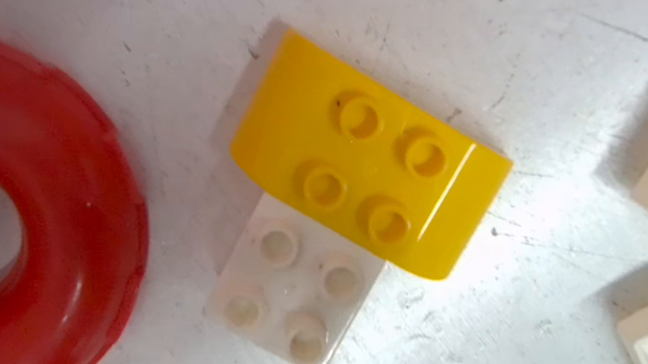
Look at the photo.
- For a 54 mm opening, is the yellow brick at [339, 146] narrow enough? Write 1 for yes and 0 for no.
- 1
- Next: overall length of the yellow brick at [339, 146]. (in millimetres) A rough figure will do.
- 58 mm
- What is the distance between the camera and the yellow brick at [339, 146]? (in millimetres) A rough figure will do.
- 128 mm
